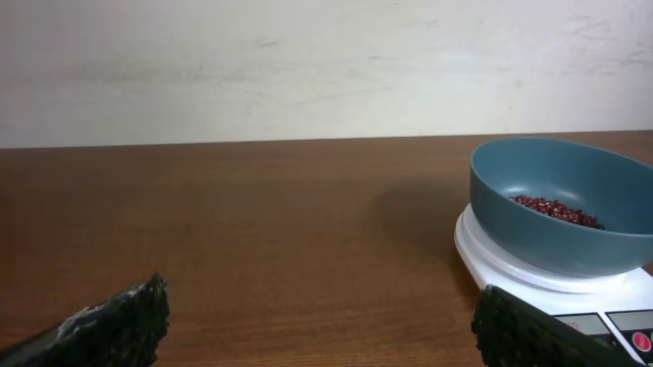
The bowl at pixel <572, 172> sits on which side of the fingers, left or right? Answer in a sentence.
To reach the bowl at pixel <572, 172>, the hand has to go right.
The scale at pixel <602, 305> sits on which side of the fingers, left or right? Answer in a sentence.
To reach the scale at pixel <602, 305>, the hand has to go right.
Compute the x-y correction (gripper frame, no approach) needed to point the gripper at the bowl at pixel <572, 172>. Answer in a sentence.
In the end effector's frame, pointing the fingers straight at the bowl at pixel <572, 172> calls for a shift of 264 mm right and 72 mm down.
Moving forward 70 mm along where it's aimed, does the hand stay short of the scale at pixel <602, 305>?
yes
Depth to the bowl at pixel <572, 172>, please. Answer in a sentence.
Looking through the camera, the bowl at pixel <572, 172> is about 352 mm away.
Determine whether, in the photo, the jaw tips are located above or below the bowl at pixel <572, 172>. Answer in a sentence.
The jaw tips appear below the bowl at pixel <572, 172> in the photo.
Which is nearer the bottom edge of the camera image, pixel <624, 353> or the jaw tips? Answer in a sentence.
Pixel <624, 353> is nearer the bottom of the camera image than the jaw tips.
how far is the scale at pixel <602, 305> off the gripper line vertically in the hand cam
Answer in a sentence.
The tool-frame vertical offset from the gripper line to the scale at pixel <602, 305> comes out to 135 mm down.
